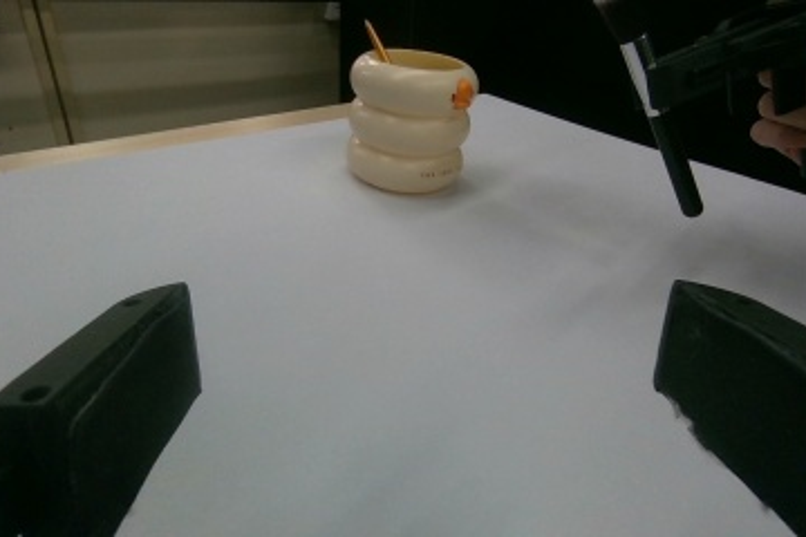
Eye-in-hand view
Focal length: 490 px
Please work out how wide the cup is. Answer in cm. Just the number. 9
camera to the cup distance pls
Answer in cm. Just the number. 35
